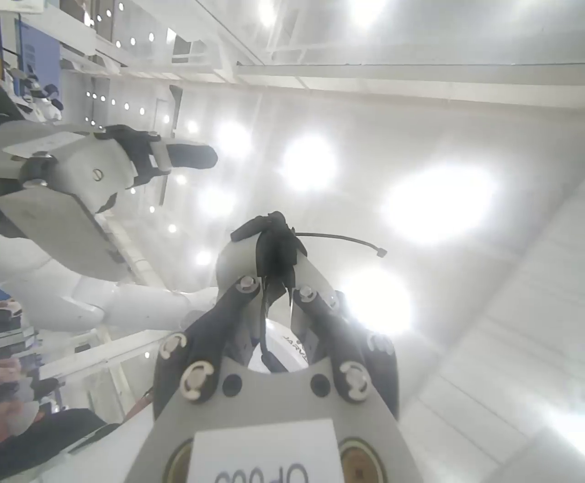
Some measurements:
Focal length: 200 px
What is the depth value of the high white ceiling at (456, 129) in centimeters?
around 384 cm
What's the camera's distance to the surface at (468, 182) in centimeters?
around 393 cm
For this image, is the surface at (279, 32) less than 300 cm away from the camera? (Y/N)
N
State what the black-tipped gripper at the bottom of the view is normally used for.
It is normally used for grasping and holding objects.
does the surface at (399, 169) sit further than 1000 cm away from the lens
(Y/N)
N
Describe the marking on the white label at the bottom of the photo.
It has dark printed characters that appear upside down and are partly cut off by the photo's edge.
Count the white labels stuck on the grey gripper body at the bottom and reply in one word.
One
